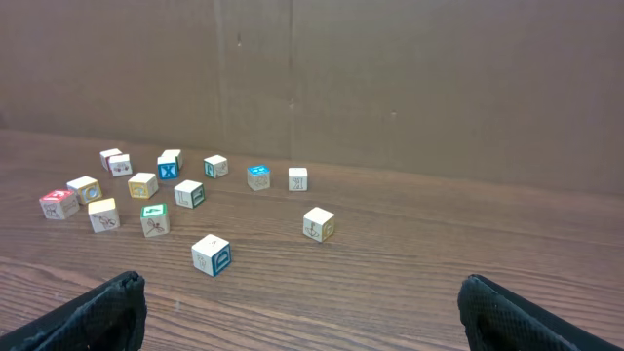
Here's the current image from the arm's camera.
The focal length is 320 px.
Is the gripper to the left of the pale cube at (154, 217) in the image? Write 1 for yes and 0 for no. 0
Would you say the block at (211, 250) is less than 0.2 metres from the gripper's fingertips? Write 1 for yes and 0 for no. 0
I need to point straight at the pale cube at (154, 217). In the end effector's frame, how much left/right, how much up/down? Left 0.199 metres and down 0.146 metres
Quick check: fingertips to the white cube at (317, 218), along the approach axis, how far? 0.274 metres
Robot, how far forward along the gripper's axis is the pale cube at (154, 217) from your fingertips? 0.269 metres
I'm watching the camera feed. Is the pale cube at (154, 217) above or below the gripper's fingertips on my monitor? Above
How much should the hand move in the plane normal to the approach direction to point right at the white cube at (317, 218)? Right 0.009 metres and down 0.149 metres
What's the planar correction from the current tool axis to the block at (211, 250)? Left 0.108 metres and down 0.147 metres
